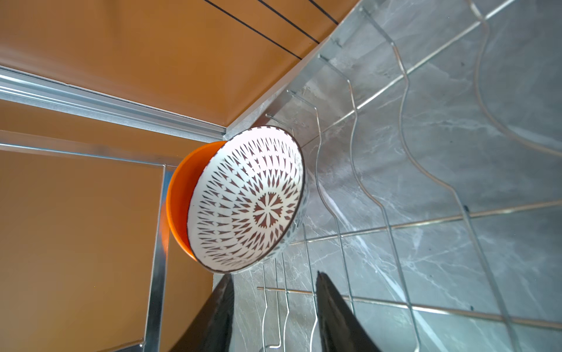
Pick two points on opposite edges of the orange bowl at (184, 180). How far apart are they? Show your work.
Physical size: about 8.0 cm
Edges: (178, 242), (201, 146)
Size in the image = sqrt((201 - 178)^2 + (242 - 146)^2) = 99 px
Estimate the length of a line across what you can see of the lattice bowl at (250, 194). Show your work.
Physical size: about 11.2 cm
Edges: (206, 267), (291, 136)
Size in the image = sqrt((291 - 206)^2 + (267 - 136)^2) = 156 px
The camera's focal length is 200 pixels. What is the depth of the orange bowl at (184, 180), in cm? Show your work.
Depth = focal length * physical size / size in the image = 200 * 8.0 / 99 = 16.2 cm
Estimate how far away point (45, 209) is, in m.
0.38
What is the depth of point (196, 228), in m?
0.17
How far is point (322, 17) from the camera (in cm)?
25.1
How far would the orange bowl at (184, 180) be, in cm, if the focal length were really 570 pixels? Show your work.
Depth = focal length * physical size / size in the image = 570 * 8.0 / 99 = 46.1 cm
